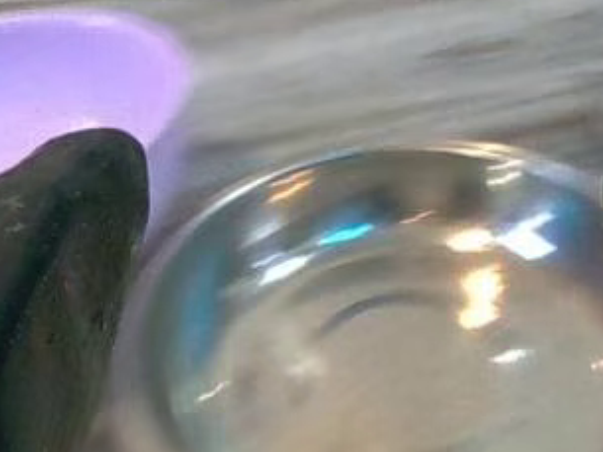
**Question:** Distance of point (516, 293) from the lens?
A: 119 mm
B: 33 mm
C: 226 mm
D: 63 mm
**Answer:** C

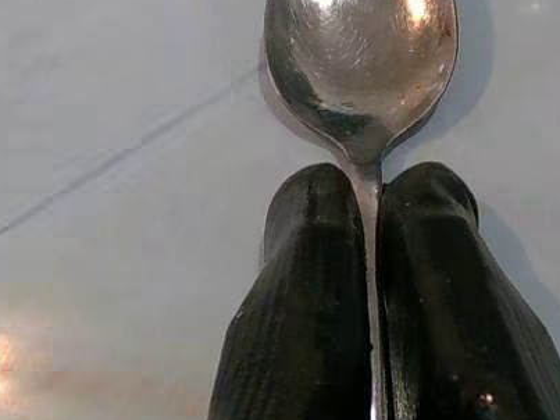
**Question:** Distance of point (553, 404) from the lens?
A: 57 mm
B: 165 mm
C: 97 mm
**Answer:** A

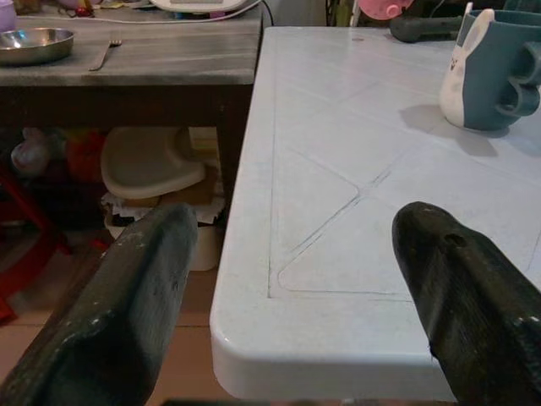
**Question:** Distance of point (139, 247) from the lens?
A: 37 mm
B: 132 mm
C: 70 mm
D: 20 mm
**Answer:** C

